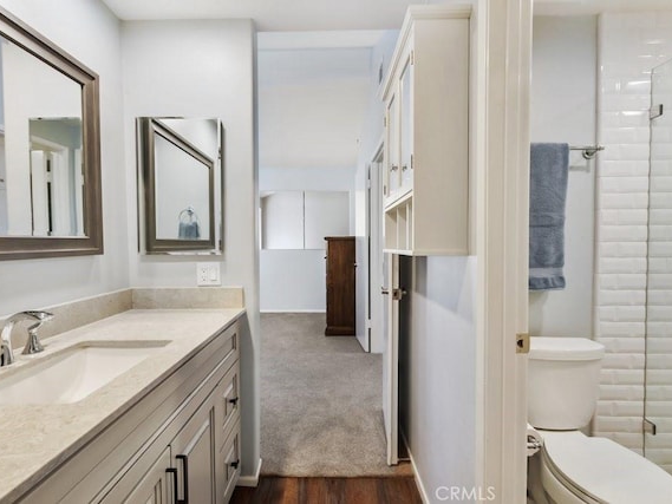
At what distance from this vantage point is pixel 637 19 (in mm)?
1723

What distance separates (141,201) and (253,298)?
30.3 inches

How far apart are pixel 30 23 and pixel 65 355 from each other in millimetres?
1182

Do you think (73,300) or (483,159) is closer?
(483,159)

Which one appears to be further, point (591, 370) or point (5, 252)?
point (591, 370)

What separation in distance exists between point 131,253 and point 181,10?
48.9 inches

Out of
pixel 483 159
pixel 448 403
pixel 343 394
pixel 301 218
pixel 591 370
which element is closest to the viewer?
pixel 483 159

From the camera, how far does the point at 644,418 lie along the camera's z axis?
178 cm

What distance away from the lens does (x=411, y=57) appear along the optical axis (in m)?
1.11

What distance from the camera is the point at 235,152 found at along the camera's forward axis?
178 cm

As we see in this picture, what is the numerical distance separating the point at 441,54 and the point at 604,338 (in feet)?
5.28

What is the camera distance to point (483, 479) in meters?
1.00

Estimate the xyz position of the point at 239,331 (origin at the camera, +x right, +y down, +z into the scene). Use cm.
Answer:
(-50, 41, 177)

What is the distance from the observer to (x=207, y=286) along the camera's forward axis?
178 centimetres

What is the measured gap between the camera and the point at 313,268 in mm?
6073

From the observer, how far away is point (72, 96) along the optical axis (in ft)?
4.56

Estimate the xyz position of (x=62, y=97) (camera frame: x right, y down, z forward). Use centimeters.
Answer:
(-108, -61, 133)

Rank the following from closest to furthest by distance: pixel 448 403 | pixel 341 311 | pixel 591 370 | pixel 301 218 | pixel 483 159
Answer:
pixel 483 159 → pixel 448 403 → pixel 591 370 → pixel 341 311 → pixel 301 218

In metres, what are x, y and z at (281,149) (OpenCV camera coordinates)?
(-0.81, -1.51, 5.05)

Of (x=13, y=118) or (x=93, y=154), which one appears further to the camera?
(x=93, y=154)

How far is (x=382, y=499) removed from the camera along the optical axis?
5.61ft

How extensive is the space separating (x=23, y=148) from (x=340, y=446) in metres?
2.10

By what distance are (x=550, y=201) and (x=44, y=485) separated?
1950mm
